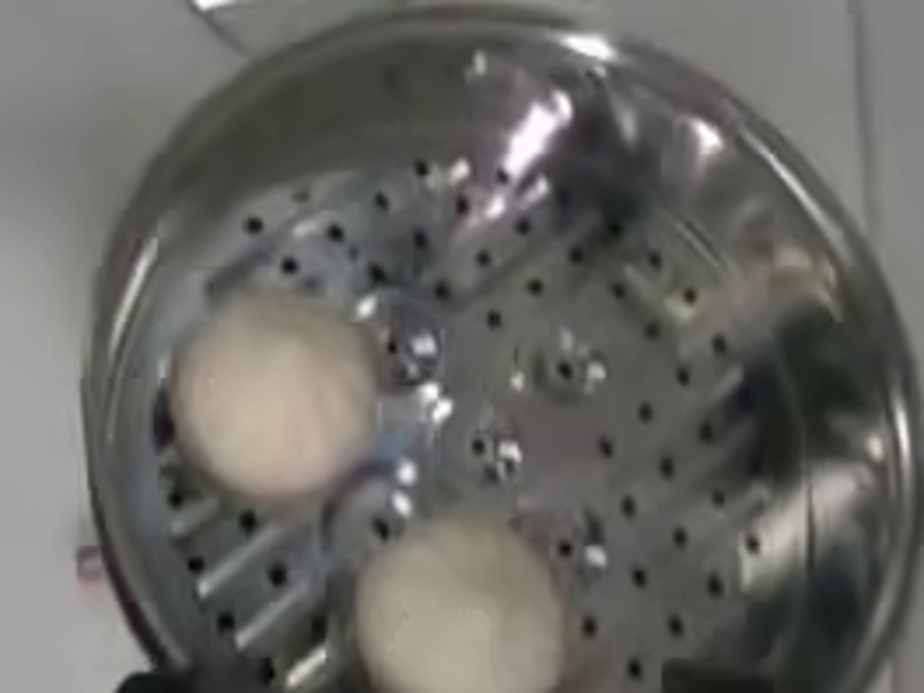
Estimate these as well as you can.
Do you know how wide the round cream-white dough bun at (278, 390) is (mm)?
74 millimeters

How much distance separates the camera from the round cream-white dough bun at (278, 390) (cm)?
40 centimeters

